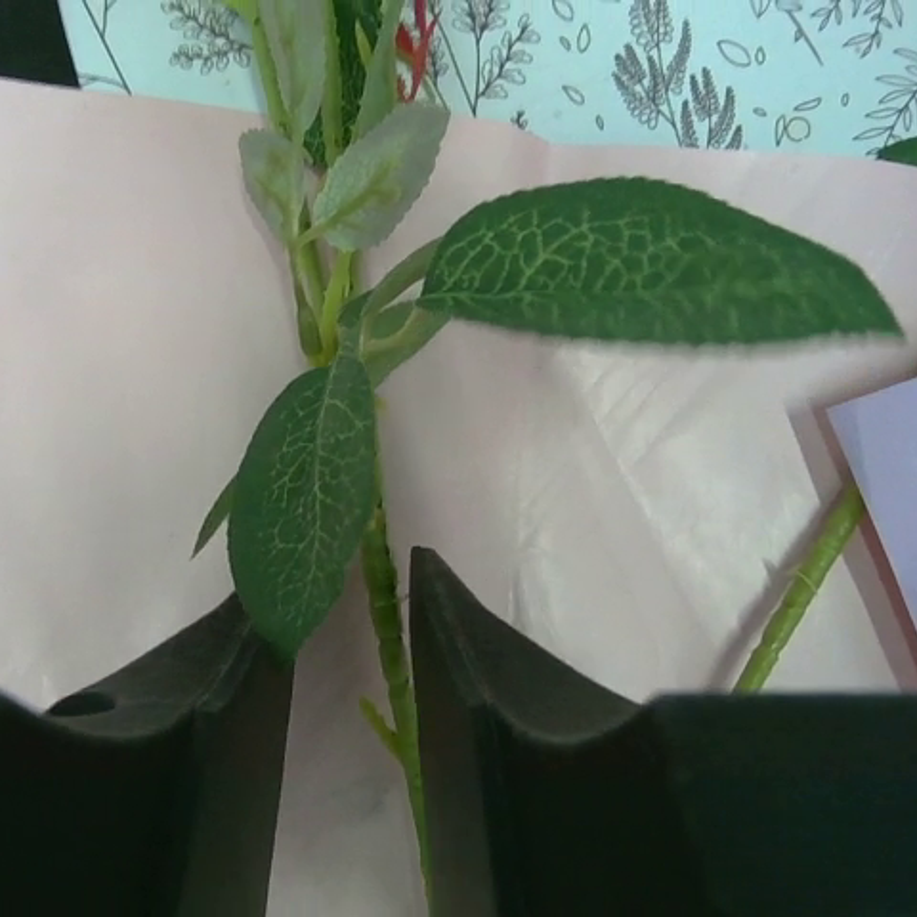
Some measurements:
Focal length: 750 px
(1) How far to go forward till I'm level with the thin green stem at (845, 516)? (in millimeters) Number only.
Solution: 13
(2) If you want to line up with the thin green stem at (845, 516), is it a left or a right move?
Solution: right
